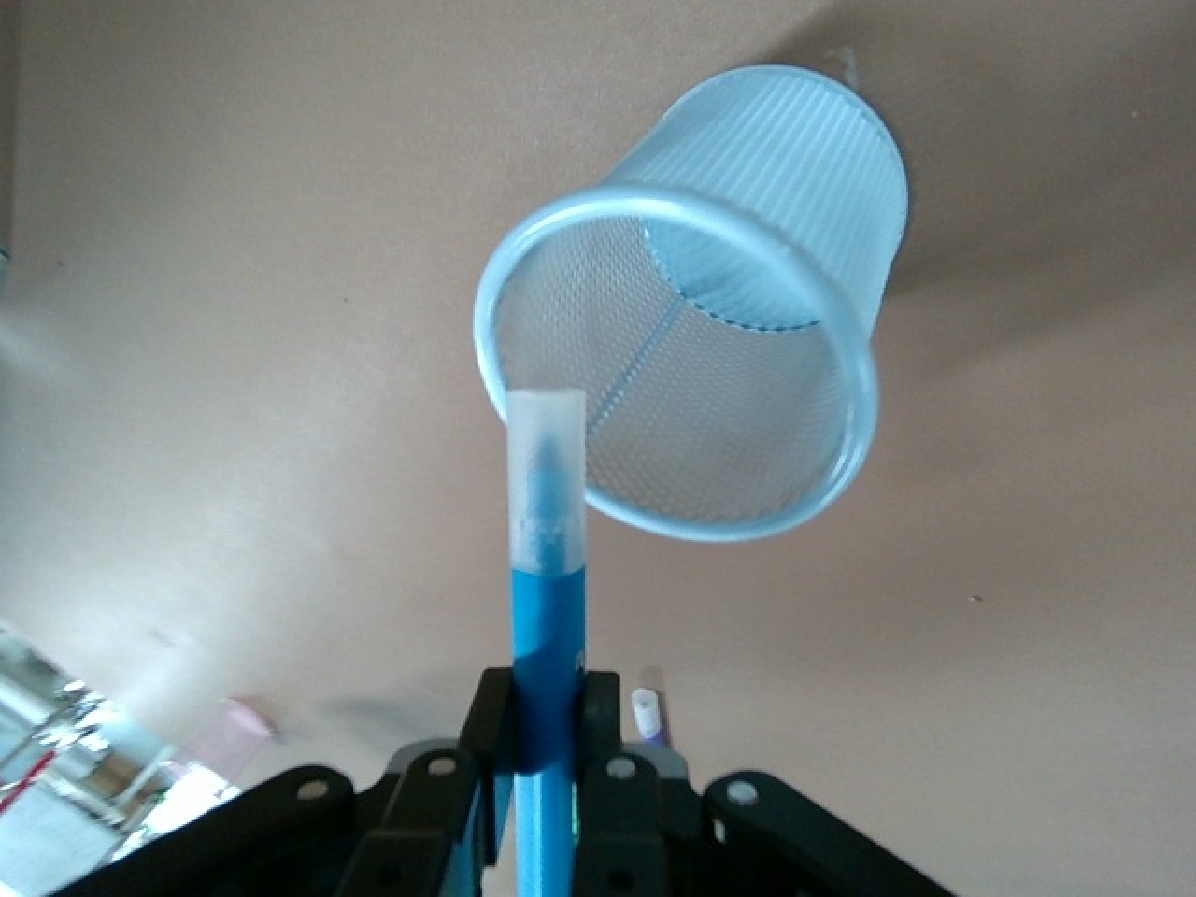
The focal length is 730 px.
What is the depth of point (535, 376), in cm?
18.6
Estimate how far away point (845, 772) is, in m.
0.420
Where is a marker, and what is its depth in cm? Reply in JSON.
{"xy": [548, 619], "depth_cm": 14.0}
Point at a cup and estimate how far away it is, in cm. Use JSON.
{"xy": [748, 320], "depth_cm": 24.1}
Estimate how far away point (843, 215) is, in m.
0.146
